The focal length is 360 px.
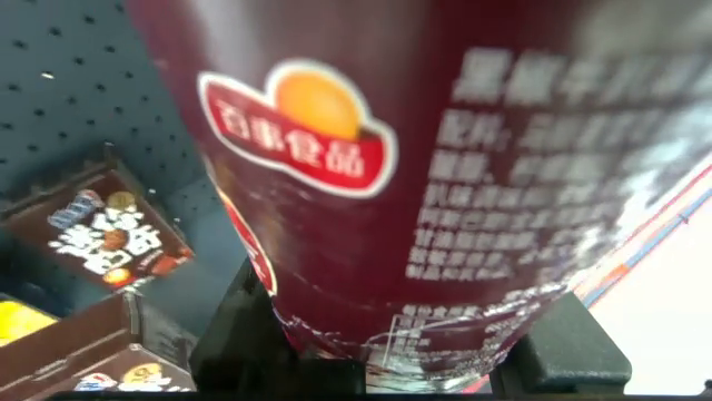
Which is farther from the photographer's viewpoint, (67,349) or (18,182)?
(18,182)

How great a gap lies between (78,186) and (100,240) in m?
0.059

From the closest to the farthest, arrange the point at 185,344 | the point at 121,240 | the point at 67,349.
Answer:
the point at 67,349 → the point at 185,344 → the point at 121,240

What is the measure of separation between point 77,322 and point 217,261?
19.3cm

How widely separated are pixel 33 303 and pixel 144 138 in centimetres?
17.6

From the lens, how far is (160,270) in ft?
1.278

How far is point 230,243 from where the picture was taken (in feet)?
1.368

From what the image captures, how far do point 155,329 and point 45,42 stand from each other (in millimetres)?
218

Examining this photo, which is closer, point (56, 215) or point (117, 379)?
point (117, 379)

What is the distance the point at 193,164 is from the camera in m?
0.398

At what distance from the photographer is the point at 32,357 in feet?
0.656

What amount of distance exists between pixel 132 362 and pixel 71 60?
0.228 m

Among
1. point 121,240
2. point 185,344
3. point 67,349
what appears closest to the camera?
point 67,349

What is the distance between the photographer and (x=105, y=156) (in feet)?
1.016

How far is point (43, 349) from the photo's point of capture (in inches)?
7.97

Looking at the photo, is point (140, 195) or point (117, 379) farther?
point (140, 195)

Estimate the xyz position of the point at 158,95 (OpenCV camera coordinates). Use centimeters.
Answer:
(-17.6, -9.6, 33.2)

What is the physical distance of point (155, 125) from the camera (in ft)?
1.140

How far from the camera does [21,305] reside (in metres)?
0.317

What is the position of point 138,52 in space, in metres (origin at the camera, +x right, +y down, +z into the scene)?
(-0.177, -0.122, 0.302)

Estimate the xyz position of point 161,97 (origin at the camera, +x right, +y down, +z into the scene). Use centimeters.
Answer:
(-17.5, -9.6, 33.6)

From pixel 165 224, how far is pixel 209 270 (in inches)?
2.74

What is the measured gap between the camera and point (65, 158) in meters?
0.318
